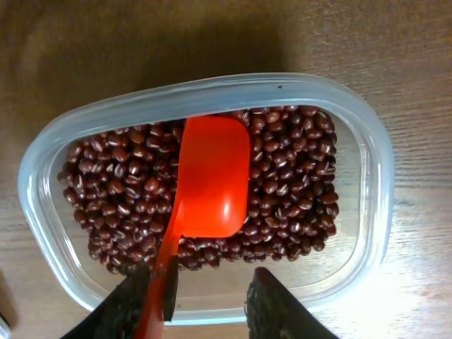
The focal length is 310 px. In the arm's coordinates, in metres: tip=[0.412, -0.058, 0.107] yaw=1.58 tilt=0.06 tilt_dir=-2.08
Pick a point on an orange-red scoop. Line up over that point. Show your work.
Orange-red scoop: pixel (210, 203)
Spot straight below the gripper: (209, 208)
Error right in the picture ≈ 0.000 m
Error up in the picture ≈ 0.002 m
Picture right, in the arm's axes = (cos(yaw), sin(yaw)) = (cos(1.58), sin(1.58)) = (-0.009, 1.000)
Picture up, in the arm's axes = (-sin(yaw), cos(yaw)) = (-1.000, -0.009)
Move = error right × picture right + error up × picture up = 0.000 × (-0.009, 1.000) + 0.002 × (-1.000, -0.009) = (-0.002, 0.000) m
Target = tip + move = (0.412, -0.058) + (-0.002, 0.000) = (0.410, -0.058) m
Distance to move = √((-0.002)² + 0.000²) = 0.002 m
Already lined up (within 0.02 m)? 0.002 < 0.02, so yes
